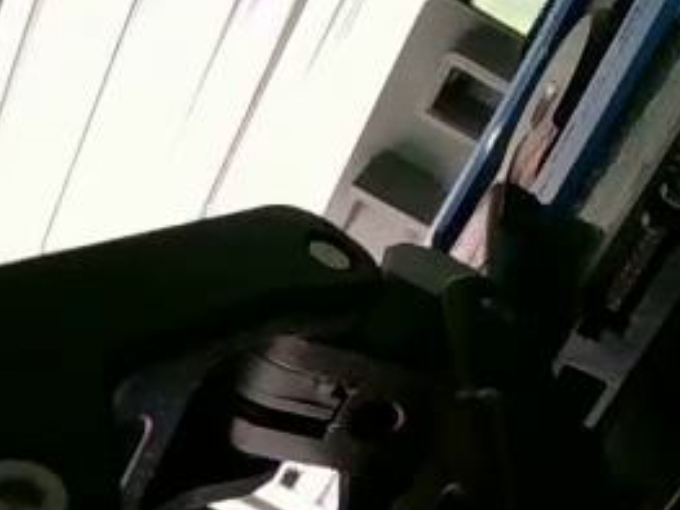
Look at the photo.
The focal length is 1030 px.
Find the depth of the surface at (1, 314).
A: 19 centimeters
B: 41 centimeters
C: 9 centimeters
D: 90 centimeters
C: 9 centimeters
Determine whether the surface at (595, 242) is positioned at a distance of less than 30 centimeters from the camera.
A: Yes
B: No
A: Yes
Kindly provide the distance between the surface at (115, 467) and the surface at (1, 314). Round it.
2 centimeters
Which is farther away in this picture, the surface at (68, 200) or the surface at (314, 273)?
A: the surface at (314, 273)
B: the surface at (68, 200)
B: the surface at (68, 200)
